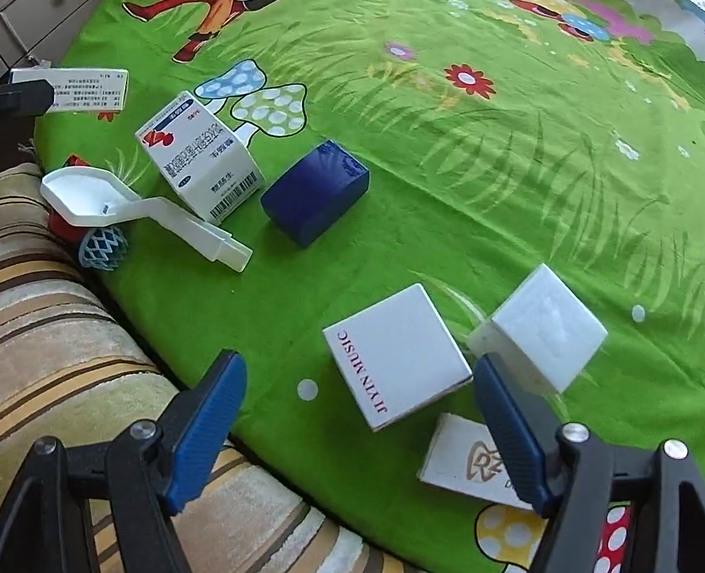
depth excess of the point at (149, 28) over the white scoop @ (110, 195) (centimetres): 7
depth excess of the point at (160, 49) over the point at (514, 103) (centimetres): 4
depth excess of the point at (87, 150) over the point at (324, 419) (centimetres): 7
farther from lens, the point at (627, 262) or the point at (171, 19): point at (171, 19)
